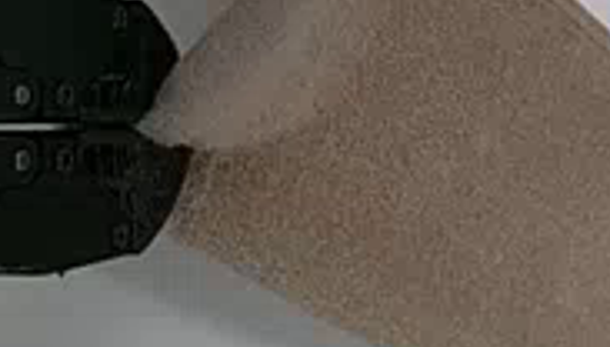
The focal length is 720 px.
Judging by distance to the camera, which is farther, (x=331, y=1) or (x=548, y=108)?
(x=548, y=108)

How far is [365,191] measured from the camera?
0.284m

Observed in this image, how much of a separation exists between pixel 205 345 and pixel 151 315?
0.023 metres

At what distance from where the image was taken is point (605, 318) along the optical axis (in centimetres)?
33.3

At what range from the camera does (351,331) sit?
294 millimetres

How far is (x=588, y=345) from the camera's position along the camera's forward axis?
33.2 centimetres

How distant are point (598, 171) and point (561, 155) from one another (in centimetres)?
2.3

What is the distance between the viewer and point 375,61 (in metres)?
0.275

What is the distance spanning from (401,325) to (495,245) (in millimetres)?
53

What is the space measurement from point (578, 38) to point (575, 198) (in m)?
0.073

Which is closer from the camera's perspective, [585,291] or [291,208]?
[291,208]

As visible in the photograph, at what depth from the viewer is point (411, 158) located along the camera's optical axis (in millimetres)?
288

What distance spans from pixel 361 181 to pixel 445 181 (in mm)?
37

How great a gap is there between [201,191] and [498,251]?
13.0 cm

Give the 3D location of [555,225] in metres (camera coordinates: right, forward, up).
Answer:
(0.113, 0.315, -0.024)

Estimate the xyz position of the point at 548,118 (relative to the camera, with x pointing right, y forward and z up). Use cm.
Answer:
(10.7, 30.5, 2.4)

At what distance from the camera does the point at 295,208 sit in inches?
10.88

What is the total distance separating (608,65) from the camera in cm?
31.0

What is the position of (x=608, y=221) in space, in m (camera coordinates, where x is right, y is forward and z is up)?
(0.143, 0.325, -0.023)

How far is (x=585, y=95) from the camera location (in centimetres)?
30.9
